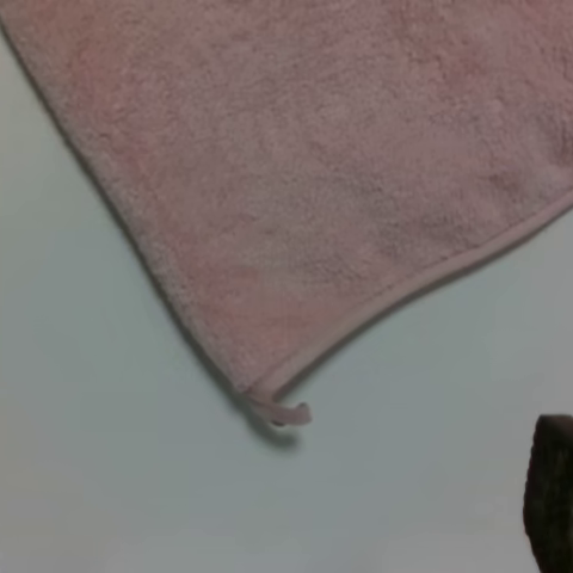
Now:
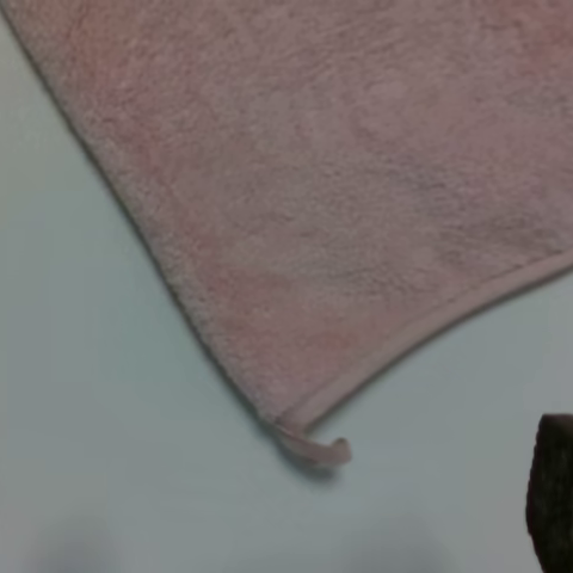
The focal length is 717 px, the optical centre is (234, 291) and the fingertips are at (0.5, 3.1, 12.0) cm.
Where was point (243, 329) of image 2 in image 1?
[218, 312]
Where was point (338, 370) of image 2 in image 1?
[299, 346]
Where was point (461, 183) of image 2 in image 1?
[395, 188]
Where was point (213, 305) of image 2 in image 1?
[192, 291]
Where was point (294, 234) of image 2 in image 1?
[259, 232]
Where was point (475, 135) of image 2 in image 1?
[406, 148]
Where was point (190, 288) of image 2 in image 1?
[173, 277]
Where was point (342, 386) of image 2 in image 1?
[302, 358]
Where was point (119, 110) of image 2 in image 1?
[113, 127]
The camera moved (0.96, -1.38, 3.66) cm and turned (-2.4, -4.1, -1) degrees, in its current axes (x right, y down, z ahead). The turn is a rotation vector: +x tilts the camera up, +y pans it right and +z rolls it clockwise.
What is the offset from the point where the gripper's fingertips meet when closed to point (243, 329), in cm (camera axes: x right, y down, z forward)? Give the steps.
Same point in image 1: (218, 312)
Lens distortion: small
Corrected for the turn = (218, 312) rotated by (2.4, 4.1, 1) degrees = (269, 282)
Shift in y = 282 - 329 = -47 px
Pixels from centre = 282 - 291 = -9 px
Depth = (focal length * move down - pixels from centre * move ahead) / shift = (717 * (-1.38) - (-9) * 3.66) / (-47) = (-989.46 - (-32.94)) / (-47) = -956.52 / (-47) = 20.4 cm
Right of the camera = (x - centre x) * depth / focal length = (243 - 234) * 20.4 / 717 = 0.3 cm
Down from the camera = (y - centre y) * depth / focal length = (329 - 291) * 20.4 / 717 = 1.1 cm
Offset = (right, down, depth) - fingertips = (0.3, 1.1, 20.4) - (0.5, 3.1, 12.0) = (-0.2, -2.0, 8.4) cm
Would closing now pinch that exact spot? no
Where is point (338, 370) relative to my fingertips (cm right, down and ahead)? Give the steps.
Same point in image 1: (299, 346)
Lens distortion: small
Corrected for the turn = (299, 346) rotated by (2.4, 4.1, 1) degrees = (350, 318)
Shift in y = 318 - 370 = -52 px
Pixels from centre = 318 - 291 = 27 px
Depth = (focal length * move down - pixels from centre * move ahead) / shift = (717 * (-1.38) - 27 * 3.66) / (-52) = (-989.46 - 98.82) / (-52) = -1088.28 / (-52) = 20.9 cm
Right of the camera = (x - centre x) * depth / focal length = (338 - 234) * 20.9 / 717 = 3.0 cm
Down from the camera = (y - centre y) * depth / focal length = (370 - 291) * 20.9 / 717 = 2.3 cm
Offset = (right, down, depth) - fingertips = (3.0, 2.3, 20.9) - (0.5, 3.1, 12.0) = (2.5, -0.8, 8.9) cm
Would closing now pinch that exact spot? no
